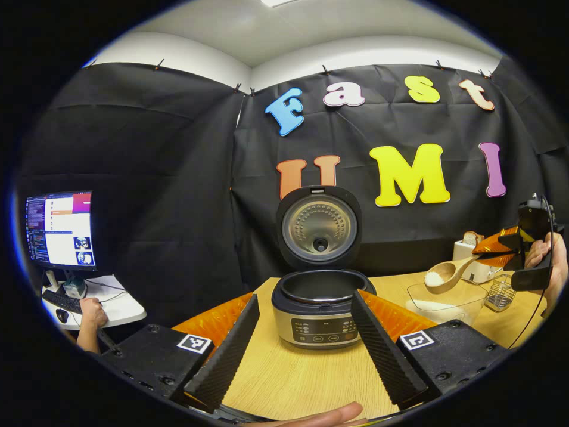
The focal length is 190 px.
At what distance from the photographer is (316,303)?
282 mm

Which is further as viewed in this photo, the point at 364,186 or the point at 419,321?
the point at 364,186

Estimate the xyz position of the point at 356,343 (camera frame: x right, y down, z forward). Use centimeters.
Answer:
(13.7, 30.4, 27.9)

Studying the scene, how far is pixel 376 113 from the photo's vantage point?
70.0cm

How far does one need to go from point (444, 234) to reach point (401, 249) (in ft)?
0.68

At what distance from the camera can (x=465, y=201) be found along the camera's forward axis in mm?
495

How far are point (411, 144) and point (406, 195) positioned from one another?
0.854 ft

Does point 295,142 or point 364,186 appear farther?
point 295,142

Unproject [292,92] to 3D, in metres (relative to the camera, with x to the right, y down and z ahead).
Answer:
(0.021, -0.860, 0.960)

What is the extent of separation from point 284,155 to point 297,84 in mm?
616

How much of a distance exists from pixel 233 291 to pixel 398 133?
1.21m

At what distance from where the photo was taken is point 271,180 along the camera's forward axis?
0.94m

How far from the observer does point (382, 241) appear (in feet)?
2.22

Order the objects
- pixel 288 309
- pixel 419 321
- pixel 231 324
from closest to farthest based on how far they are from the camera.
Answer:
pixel 419 321, pixel 231 324, pixel 288 309

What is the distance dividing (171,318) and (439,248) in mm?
1263

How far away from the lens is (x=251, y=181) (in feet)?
3.19

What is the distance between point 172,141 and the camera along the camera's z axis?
0.76 metres

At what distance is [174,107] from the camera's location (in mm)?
729

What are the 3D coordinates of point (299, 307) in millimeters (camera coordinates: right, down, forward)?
(21, 180, 283)

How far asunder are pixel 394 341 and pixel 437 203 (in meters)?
0.75

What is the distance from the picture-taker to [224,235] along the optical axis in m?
0.95

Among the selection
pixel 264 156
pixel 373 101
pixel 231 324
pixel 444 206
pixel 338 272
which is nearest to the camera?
pixel 231 324
